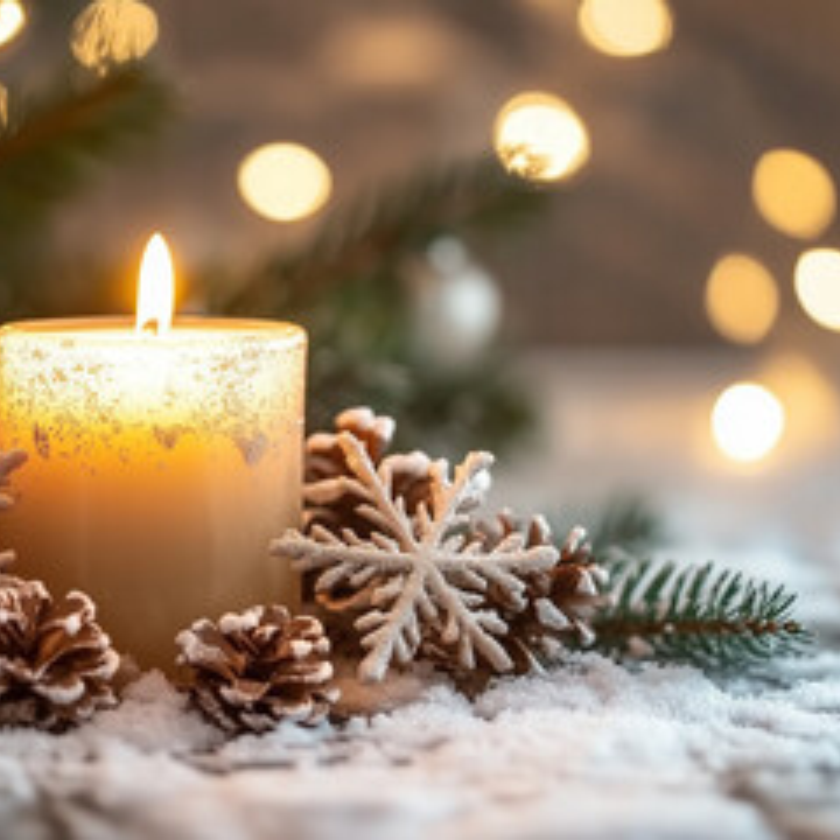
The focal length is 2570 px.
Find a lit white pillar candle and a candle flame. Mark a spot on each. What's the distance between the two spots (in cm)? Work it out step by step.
Lit white pillar candle: at (152, 460), depth ≈ 57.5 cm
Candle flame: at (155, 288), depth ≈ 60.1 cm
Difference in the image plane ≈ 4.0 cm
Depth difference = 60.1 − 57.5 = 2.6 cm
Straight-line distance = √(difference in the image plane² + depth difference²) = √(4.0² + 2.6²) = 4.8 cm
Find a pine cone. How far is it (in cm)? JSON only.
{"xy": [26, 659], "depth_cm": 55.0}
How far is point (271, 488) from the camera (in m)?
0.591
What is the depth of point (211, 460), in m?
0.578
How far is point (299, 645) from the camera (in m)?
0.558
